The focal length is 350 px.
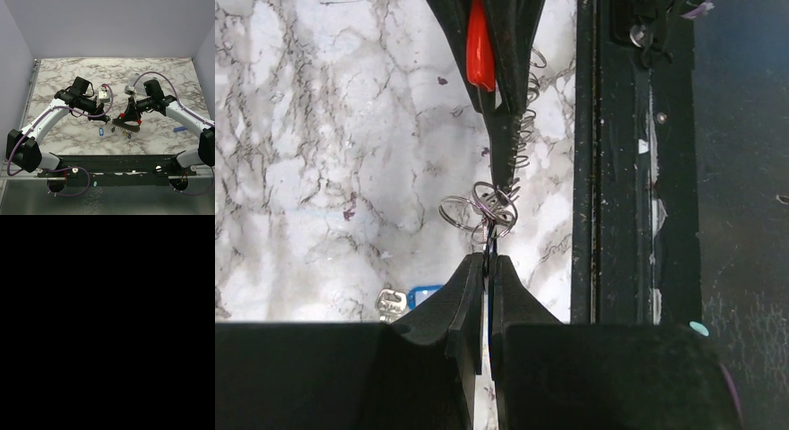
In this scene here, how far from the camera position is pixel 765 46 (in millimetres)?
462

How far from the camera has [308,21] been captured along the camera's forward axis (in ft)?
1.011

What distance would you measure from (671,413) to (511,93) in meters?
0.136

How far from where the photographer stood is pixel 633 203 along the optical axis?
0.378 m

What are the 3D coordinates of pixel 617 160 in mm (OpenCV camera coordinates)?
(123, -65, 381)

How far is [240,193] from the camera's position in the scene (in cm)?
27.7

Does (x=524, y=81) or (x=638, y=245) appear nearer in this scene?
(x=524, y=81)

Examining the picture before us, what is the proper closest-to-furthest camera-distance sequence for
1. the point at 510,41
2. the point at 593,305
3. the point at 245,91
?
1. the point at 510,41
2. the point at 245,91
3. the point at 593,305

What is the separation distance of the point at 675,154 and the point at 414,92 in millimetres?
291

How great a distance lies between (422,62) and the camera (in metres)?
0.332

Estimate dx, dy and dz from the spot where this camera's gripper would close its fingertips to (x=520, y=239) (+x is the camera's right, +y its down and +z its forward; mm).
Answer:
(22, 1, 188)

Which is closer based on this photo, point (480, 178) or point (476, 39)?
point (476, 39)

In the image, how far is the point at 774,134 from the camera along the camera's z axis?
447 mm

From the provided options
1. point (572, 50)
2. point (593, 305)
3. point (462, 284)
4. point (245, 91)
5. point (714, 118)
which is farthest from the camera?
point (714, 118)

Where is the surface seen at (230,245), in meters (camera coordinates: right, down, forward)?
(-0.214, 0.021, 0.271)

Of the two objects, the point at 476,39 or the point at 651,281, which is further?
the point at 651,281

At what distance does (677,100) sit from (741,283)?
22.5 centimetres

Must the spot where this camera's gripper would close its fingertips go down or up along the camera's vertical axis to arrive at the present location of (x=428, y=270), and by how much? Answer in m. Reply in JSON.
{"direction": "down", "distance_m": 0.027}

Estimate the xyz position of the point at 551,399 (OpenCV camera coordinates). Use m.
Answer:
(0.004, 0.016, 0.030)

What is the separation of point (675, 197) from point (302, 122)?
0.379 metres

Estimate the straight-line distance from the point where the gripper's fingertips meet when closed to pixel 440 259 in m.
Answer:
0.173

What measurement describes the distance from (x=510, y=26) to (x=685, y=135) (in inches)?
13.69

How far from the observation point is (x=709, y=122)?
0.419 metres

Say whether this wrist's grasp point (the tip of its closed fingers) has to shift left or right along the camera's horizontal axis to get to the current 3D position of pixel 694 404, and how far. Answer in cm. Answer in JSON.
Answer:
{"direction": "right", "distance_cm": 2.3}

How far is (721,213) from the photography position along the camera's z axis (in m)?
0.407

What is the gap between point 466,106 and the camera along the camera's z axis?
0.339 meters

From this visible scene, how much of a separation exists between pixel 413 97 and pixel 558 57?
0.532 feet
